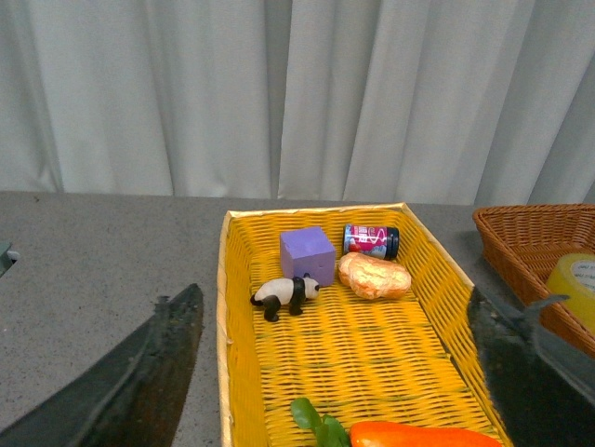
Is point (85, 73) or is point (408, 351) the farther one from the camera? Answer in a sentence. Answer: The farther one is point (85, 73).
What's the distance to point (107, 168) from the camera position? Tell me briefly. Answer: About 660 millimetres.
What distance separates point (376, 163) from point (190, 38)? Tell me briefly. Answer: About 368 millimetres, straight-line.
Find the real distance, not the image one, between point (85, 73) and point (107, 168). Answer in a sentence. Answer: I get 161 millimetres.
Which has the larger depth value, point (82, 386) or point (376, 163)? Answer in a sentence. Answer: That's point (376, 163).
